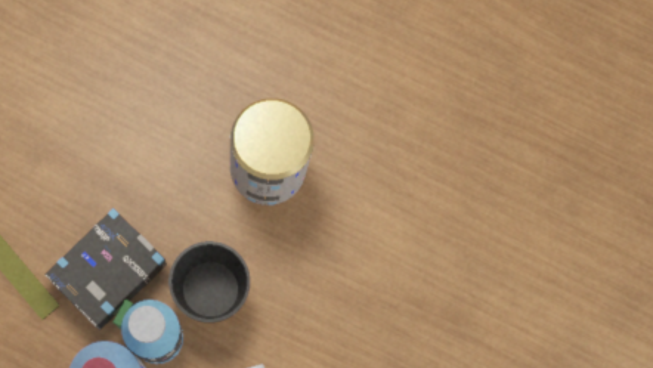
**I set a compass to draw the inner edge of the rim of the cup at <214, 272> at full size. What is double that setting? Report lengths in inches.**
2.7

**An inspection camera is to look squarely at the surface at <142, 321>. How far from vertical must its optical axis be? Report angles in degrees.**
0

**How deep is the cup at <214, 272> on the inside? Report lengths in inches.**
2.1

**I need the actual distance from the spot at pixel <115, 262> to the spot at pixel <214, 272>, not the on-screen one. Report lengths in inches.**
3.8

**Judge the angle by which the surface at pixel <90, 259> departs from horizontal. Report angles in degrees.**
0

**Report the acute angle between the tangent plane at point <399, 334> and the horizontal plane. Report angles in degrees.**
0

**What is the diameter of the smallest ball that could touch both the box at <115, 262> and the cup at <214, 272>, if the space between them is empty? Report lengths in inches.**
0.5

